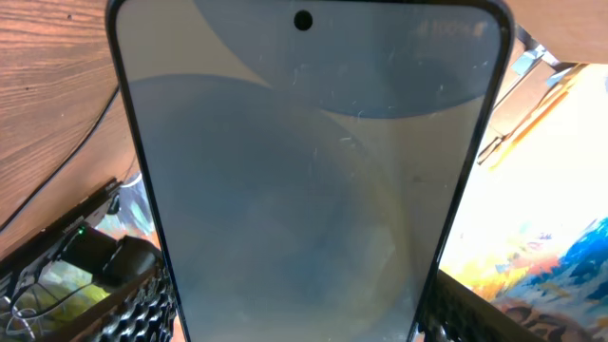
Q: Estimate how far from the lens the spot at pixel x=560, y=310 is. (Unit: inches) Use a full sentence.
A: From the viewpoint of this photo, the spot at pixel x=560, y=310 is 50in away.
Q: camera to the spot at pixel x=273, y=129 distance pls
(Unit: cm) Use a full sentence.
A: The distance from the camera to the spot at pixel x=273, y=129 is 7cm.
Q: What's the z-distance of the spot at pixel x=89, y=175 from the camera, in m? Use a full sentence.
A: In camera coordinates, the spot at pixel x=89, y=175 has a depth of 0.50m.
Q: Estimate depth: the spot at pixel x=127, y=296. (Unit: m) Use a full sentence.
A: The spot at pixel x=127, y=296 appears at a camera distance of 0.07m.
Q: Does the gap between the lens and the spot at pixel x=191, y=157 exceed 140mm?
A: No.
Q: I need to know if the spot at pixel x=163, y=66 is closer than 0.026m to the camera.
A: No.
